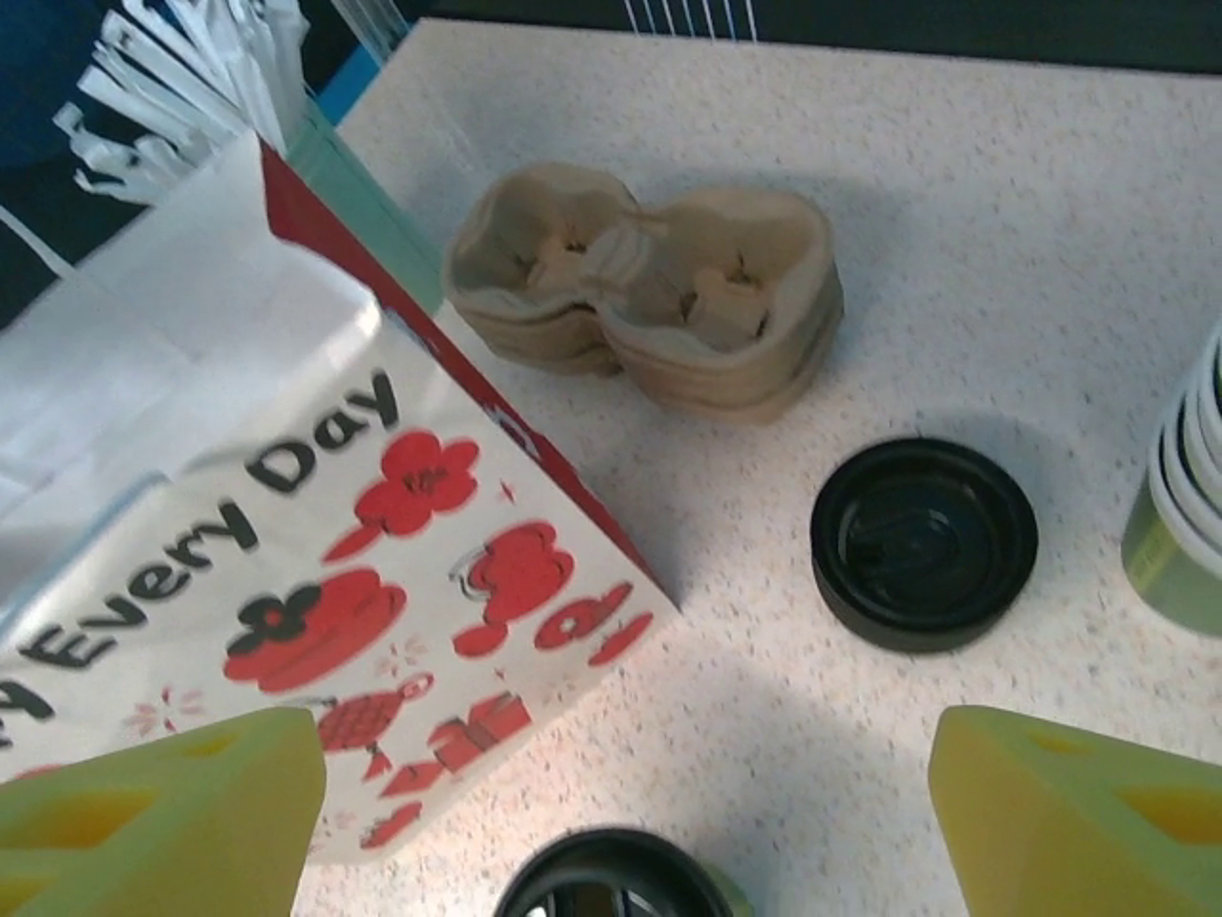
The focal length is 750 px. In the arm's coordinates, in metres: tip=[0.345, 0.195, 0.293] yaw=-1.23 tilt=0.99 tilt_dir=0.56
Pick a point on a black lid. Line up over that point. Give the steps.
Black lid: pixel (923, 530)
Going straight down, the gripper lands at: (829, 827)
Offset right in the image: about 0.059 m
Offset up in the image: about 0.117 m
Image right, in the arm's axes = (cos(yaw), sin(yaw)) = (cos(-1.23), sin(-1.23)) = (0.334, -0.942)
Image up, in the arm's axes = (-sin(yaw), cos(yaw)) = (0.942, 0.334)
Move = offset right * image right + offset up * image up = 0.059 * (0.334, -0.942) + 0.117 * (0.942, 0.334) = (0.130, -0.016) m
Goal = tip + move = (0.345, 0.195) + (0.130, -0.016) = (0.475, 0.179) m
Distance to move = sqrt(0.130^2 + (-0.016)^2) = 0.131 m
Lined up already (within 0.02 m)? 0.131 >= 0.02, so no
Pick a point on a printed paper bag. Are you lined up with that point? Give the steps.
Printed paper bag: pixel (367, 562)
Going straight down, the gripper lands at: (829, 827)
Offset right in the image: about -0.113 m
Offset up in the image: about 0.070 m
Image right, in the arm's axes = (cos(yaw), sin(yaw)) = (cos(-1.23), sin(-1.23)) = (0.334, -0.942)
Image up, in the arm's axes = (-sin(yaw), cos(yaw)) = (0.942, 0.334)
Move = offset right * image right + offset up * image up = -0.113 * (0.334, -0.942) + 0.070 * (0.942, 0.334) = (0.028, 0.130) m
Goal = tip + move = (0.345, 0.195) + (0.028, 0.130) = (0.373, 0.325) m
Distance to move = sqrt(0.028^2 + 0.130^2) = 0.133 m
Lined up (within 0.02 m)? 0.133 >= 0.02, so no
